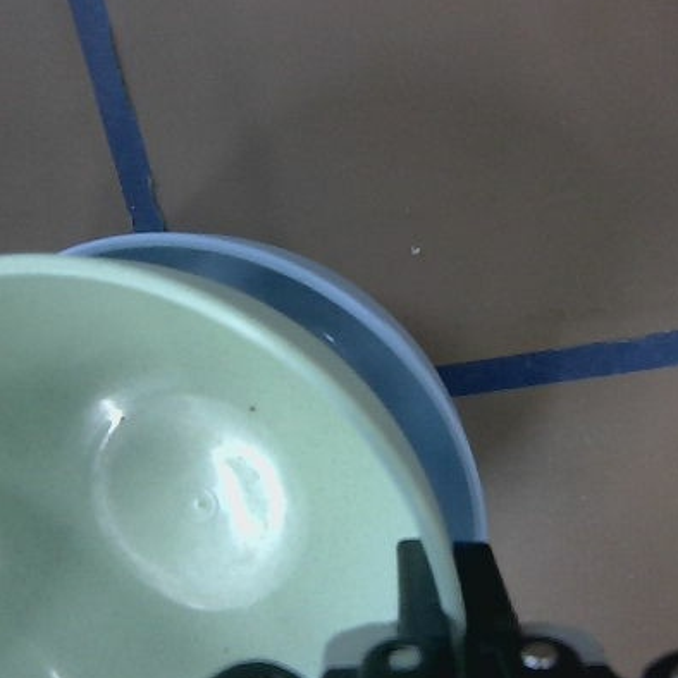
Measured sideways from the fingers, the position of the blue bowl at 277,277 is 4.1 cm to the left.
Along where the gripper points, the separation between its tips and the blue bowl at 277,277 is 5.7 cm.
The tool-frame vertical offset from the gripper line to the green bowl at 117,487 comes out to 0.9 cm up.
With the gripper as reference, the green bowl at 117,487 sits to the left.
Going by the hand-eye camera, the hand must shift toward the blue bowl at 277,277 up.
